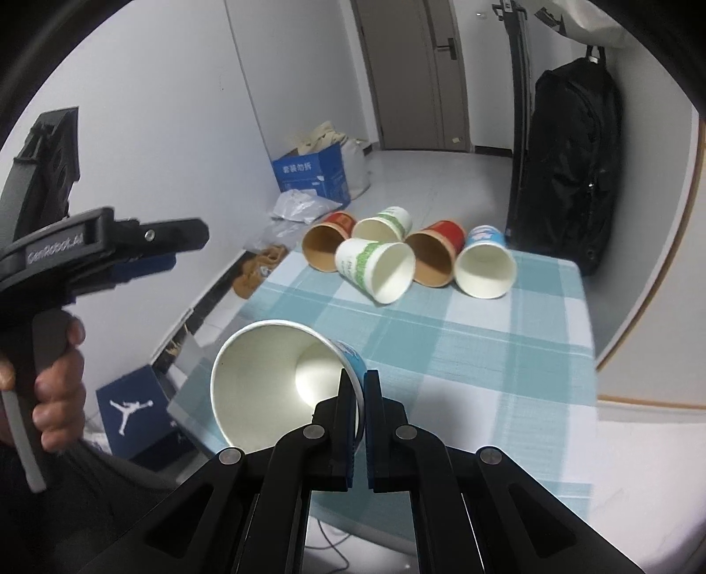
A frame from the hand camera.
Give the depth of the spot at (325, 85) relative to the camera.
1102 mm
If I'm looking through this camera, how far away is the blue paper cup @ (283, 375)?
158 mm
Which one is farther, camera-wise: the spot at (336, 426) or the spot at (498, 335)?
the spot at (498, 335)
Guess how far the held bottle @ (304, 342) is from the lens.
no held bottle in view
